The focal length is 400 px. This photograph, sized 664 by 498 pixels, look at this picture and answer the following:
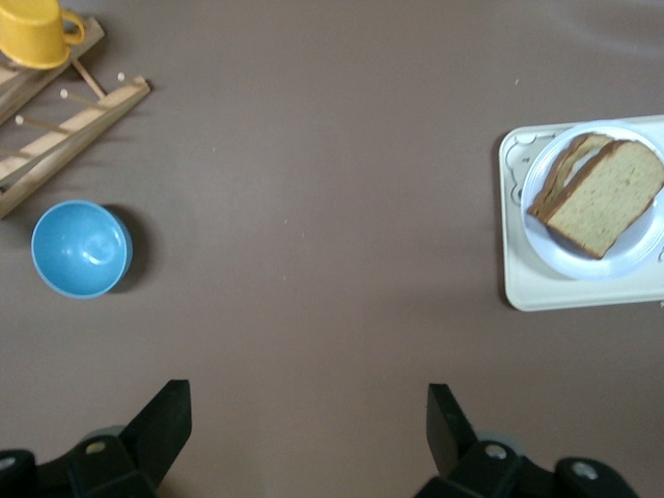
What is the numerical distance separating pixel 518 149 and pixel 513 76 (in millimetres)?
105

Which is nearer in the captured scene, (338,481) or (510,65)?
(510,65)

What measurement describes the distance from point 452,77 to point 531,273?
31.1 cm

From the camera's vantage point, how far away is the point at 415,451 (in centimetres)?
62.5

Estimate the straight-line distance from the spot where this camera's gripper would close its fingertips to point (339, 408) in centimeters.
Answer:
49.0

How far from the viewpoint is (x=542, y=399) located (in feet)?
2.02

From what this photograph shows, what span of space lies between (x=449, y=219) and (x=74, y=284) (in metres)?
0.56

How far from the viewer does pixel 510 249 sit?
0.60 meters

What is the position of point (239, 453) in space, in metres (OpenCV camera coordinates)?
(-0.151, 0.315, 0.629)

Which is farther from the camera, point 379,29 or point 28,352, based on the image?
point 28,352

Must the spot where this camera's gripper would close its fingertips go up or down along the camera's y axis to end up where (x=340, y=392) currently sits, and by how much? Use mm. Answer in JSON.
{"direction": "down", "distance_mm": 152}

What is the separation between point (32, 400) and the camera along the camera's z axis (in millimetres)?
626

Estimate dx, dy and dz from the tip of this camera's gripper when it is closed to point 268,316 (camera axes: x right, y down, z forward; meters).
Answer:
(-0.091, 0.034, 0.446)

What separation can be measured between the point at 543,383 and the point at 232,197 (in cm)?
55.0

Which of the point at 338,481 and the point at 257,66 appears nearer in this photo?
the point at 257,66

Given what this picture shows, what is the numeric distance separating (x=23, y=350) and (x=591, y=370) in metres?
0.88

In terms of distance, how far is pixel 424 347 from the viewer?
61.1 centimetres

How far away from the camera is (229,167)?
1.941 ft

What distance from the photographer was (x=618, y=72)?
22.61 inches

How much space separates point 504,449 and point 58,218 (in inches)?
25.07

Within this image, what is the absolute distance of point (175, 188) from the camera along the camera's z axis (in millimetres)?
595

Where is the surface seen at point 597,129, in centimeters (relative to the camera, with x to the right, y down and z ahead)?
(37.6, -17.9, 57.2)

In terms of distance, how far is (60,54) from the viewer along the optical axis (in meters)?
0.50

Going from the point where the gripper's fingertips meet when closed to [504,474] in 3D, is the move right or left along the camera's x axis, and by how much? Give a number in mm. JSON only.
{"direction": "right", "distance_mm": 51}

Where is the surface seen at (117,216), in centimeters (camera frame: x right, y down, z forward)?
(-32.6, -5.6, 59.9)
